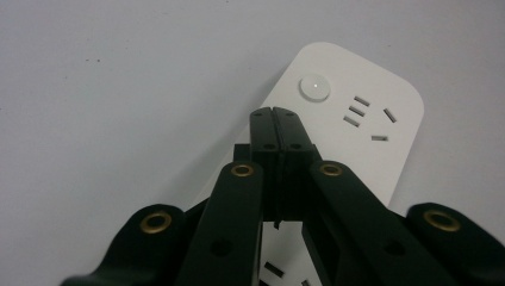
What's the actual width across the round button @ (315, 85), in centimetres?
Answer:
Something like 1.5 cm.
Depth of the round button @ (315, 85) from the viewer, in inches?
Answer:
The depth is 4.9 in.
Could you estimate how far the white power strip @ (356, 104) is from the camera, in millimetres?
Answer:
The camera is 125 mm from the white power strip @ (356, 104).
